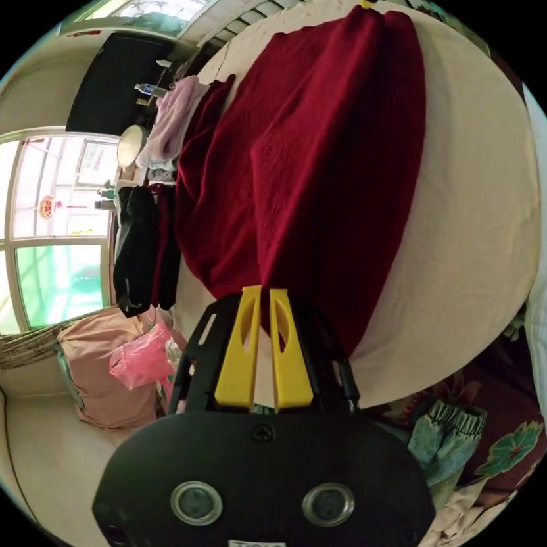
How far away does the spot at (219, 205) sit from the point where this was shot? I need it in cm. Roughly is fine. 37 centimeters
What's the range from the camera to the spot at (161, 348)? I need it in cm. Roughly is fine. 76 centimeters
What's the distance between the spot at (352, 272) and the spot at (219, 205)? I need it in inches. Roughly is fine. 12 inches
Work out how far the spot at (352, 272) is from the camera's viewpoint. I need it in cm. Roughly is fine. 20 centimeters
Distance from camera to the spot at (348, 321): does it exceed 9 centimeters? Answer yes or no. yes
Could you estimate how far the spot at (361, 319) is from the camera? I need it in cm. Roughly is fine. 20 centimeters
